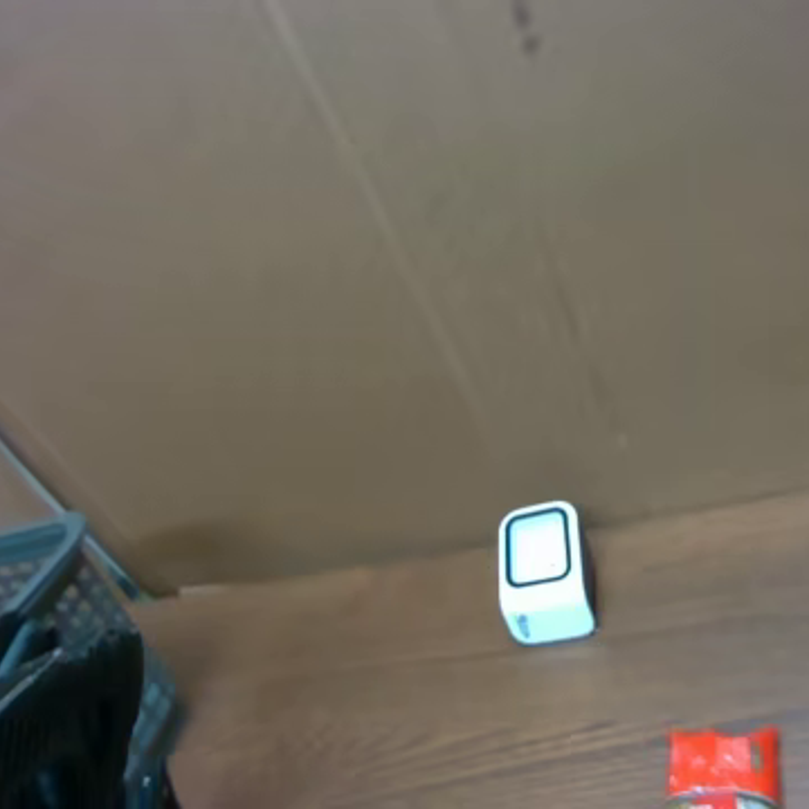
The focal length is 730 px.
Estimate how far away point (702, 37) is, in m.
0.561
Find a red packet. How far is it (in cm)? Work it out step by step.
Pixel: (720, 765)
Edge pixels: (670, 767), (778, 767)
Size in pixels = 778 - 670 = 108 px
Real size: about 7.9 cm
Depth = focal length * real size / size in pixels = 730 * 7.9 / 108 = 53.4 cm
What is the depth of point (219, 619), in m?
1.050
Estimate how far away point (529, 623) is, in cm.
74.9
